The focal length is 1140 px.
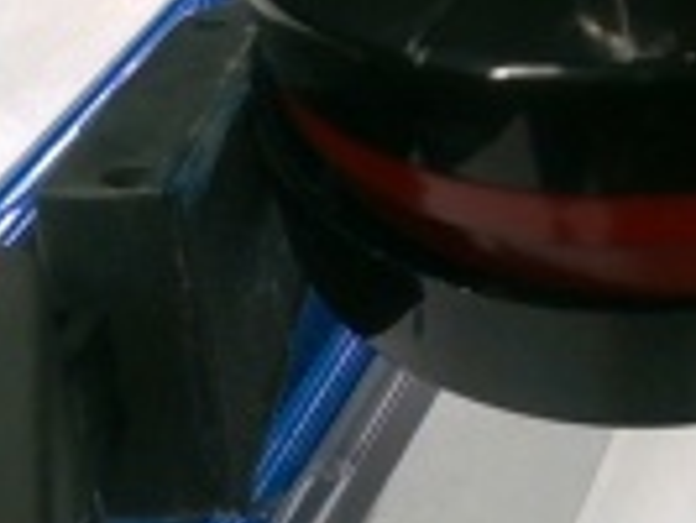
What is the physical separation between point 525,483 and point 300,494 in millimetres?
35

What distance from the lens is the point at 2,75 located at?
0.272m

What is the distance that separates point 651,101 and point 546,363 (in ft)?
0.074

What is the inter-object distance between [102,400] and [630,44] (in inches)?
1.68

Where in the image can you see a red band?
(682, 243)

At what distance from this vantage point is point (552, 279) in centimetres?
7.7

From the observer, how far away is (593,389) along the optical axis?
0.265 feet

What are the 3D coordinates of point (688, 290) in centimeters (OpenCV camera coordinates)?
(2.3, 0.2, 7.4)

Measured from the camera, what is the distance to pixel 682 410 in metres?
0.080

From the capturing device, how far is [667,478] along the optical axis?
0.587 ft

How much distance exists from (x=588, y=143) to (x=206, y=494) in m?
0.038

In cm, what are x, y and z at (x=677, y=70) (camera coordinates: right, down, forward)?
(2.0, -1.1, 6.5)

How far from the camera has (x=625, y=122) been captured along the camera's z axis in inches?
2.65

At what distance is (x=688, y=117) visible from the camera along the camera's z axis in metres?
0.066

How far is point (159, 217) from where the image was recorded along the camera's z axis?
7.7 centimetres
